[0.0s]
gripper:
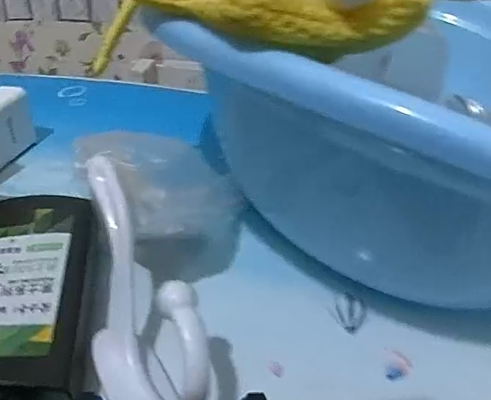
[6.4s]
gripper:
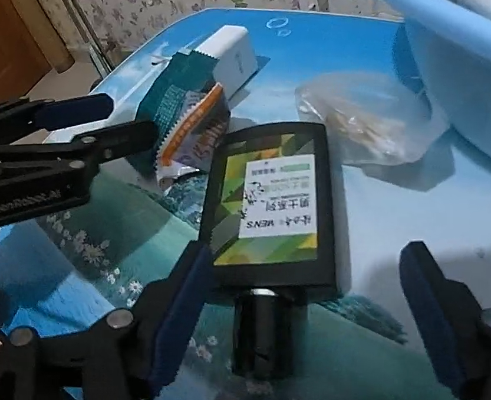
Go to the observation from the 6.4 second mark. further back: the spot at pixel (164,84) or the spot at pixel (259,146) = spot at pixel (164,84)
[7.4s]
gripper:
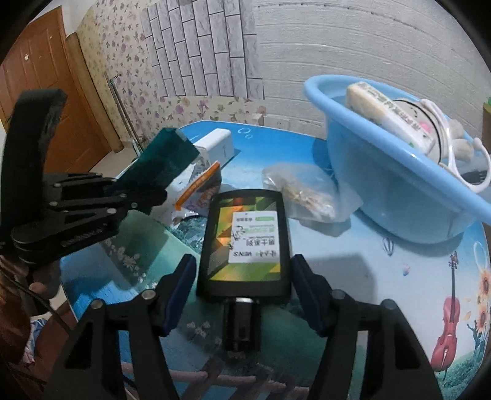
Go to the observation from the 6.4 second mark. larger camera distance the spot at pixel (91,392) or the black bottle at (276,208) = black bottle at (276,208)
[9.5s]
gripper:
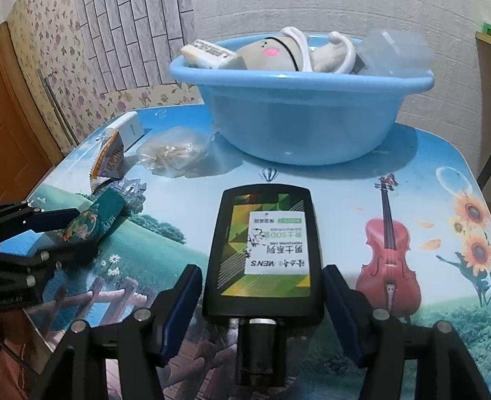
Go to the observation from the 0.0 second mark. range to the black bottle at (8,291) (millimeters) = 132
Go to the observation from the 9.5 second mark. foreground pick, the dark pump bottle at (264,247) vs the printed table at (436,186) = dark pump bottle
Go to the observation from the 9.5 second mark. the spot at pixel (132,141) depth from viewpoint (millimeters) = 277
